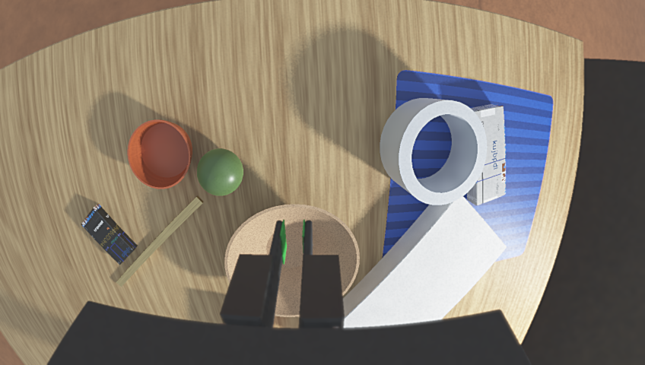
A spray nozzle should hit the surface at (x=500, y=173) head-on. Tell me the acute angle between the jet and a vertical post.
0°

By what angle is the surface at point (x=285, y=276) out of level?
42°

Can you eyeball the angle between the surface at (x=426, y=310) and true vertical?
90°

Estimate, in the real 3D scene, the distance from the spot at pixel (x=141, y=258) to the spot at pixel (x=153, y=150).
5.0 in

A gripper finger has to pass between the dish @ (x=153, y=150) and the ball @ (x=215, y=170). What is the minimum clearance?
0.3 in

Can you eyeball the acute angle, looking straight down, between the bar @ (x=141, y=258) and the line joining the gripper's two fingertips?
39°

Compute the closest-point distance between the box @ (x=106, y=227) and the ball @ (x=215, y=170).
4.7 in

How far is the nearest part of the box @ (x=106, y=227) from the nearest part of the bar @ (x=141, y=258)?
0.4 in

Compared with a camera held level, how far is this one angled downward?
70°

